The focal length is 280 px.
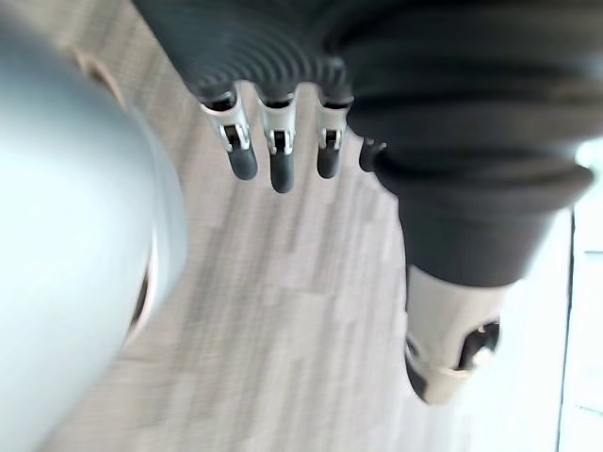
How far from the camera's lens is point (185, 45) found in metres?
0.084

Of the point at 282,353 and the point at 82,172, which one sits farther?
the point at 282,353

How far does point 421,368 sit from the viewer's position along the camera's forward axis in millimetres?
88

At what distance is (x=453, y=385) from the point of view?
0.283 feet

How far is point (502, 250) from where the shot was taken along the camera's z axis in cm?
6.2

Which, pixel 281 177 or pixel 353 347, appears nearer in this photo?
pixel 281 177

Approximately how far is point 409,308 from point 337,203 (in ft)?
2.579

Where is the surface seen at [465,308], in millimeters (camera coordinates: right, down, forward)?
(39, 19, 71)

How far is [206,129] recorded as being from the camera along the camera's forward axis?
0.616m

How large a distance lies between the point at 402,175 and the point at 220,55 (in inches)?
2.60

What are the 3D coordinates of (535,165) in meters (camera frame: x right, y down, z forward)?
(0.042, -0.013, 0.053)

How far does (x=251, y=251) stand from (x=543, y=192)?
654 mm

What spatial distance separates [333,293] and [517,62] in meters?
0.827

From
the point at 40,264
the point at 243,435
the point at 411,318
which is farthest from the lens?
the point at 243,435

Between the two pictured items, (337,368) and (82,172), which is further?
(337,368)

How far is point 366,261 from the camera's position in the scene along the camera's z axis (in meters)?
0.936

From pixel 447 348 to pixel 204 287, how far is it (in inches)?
23.58

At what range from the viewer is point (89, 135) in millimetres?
136

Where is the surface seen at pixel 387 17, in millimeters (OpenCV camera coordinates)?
(14, -39, 52)

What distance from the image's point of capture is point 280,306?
0.731 metres

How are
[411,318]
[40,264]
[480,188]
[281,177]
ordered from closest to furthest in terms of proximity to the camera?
[480,188] → [411,318] → [40,264] → [281,177]

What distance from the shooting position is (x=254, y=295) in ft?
2.256

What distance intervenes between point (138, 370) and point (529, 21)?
66.5 centimetres
